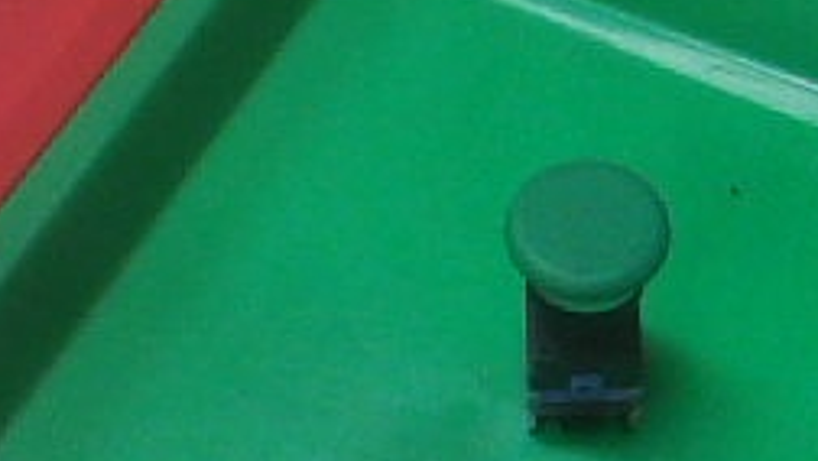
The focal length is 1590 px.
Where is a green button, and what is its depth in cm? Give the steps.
Position in the image: (585, 228)
Opposite edges: (533, 286), (641, 178)
Size in pixels = √((641 − 533)² + (286 − 178)²) = 153 px
Real size ≈ 3.7 cm
Distance = focal length × real size / size in pixels = 1590 × 3.7 / 153 = 38.5 cm
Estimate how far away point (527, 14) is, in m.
0.493
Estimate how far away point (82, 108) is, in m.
0.437
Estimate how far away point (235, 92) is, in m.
0.471
